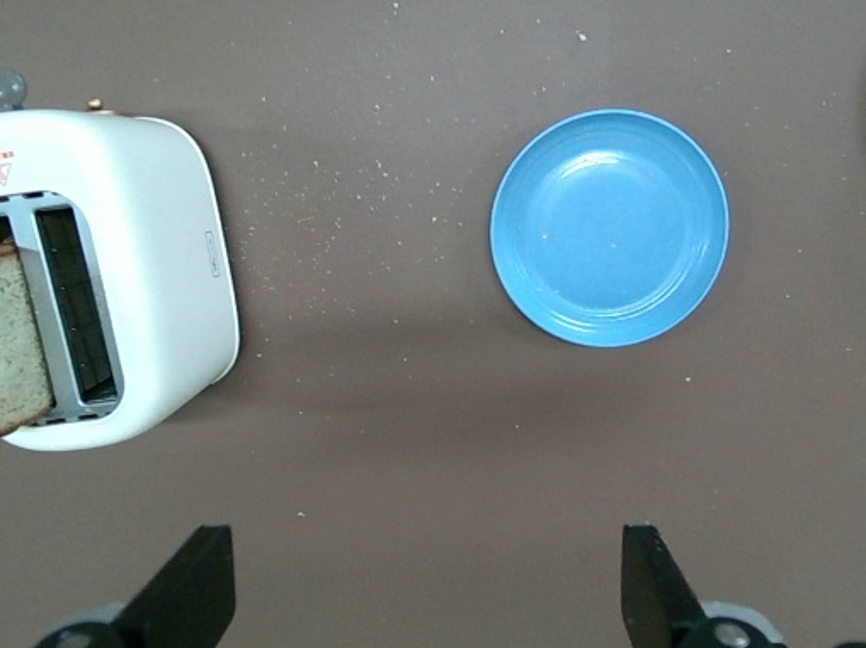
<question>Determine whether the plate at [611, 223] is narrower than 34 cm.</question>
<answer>Yes.</answer>
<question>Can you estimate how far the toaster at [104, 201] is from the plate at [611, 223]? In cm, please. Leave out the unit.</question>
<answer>38.1</answer>
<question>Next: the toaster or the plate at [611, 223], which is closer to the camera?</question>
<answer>toaster</answer>
